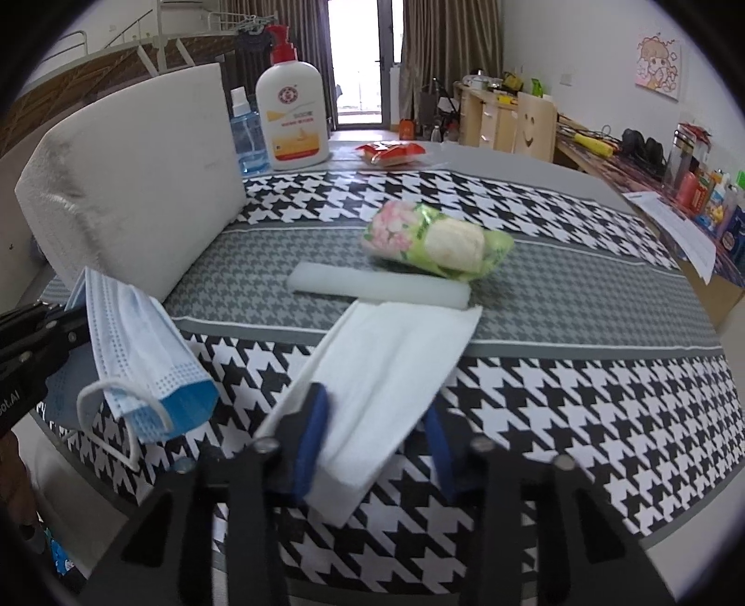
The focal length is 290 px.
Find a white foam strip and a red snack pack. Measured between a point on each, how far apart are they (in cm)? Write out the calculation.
White foam strip: at (377, 287), depth: about 16.4 cm
Red snack pack: at (391, 152), depth: about 28.7 cm
Gap across the image: about 17.2 cm
Depth gap = 28.7 - 16.4 = 12.3 cm
Distance = sqrt(gap across the image^2 + depth gap^2) = sqrt(17.2^2 + 12.3^2) = 21.1 cm
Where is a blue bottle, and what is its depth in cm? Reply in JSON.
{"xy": [246, 135], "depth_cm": 29.5}
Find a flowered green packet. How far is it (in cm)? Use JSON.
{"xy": [437, 243], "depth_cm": 14.4}
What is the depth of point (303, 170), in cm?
31.6
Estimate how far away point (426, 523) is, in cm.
9.2
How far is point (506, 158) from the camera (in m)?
0.34
